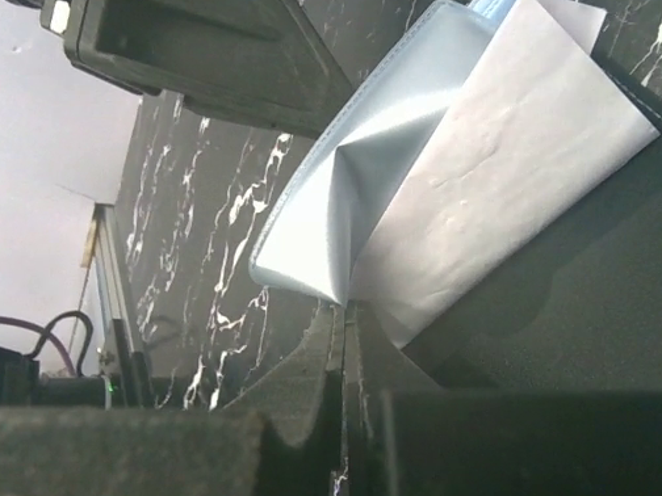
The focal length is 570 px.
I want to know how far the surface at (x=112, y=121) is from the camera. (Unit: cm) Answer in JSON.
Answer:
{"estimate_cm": 69.2}
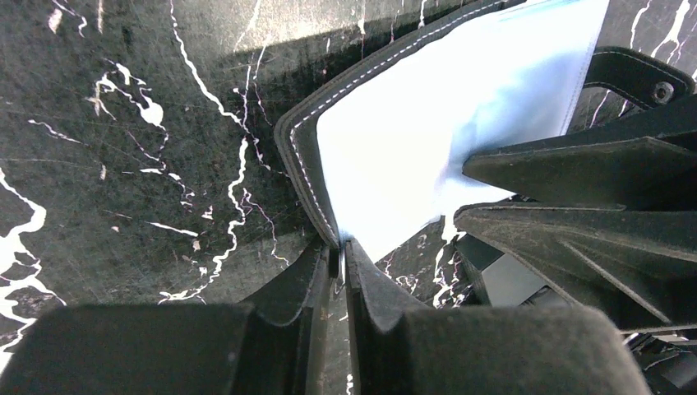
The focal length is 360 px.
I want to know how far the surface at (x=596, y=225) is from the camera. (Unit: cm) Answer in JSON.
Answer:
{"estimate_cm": 11.7}
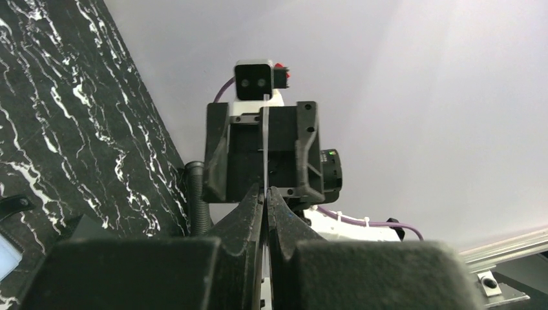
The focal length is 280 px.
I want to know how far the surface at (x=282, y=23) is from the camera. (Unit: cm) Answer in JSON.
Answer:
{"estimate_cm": 67.7}
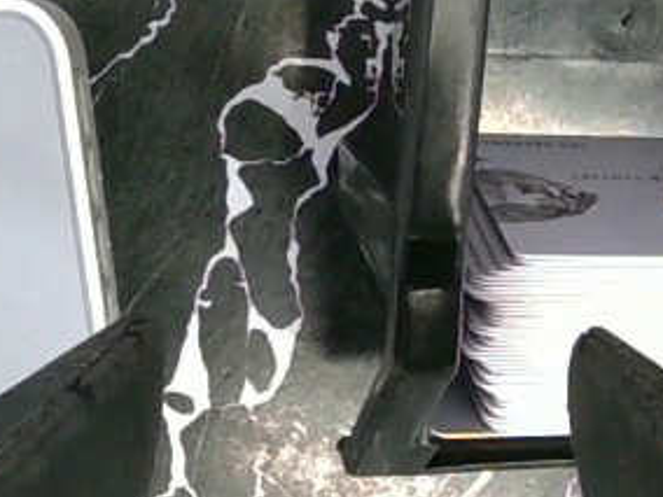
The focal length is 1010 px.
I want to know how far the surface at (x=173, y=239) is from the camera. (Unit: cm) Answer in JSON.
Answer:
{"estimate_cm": 21.6}
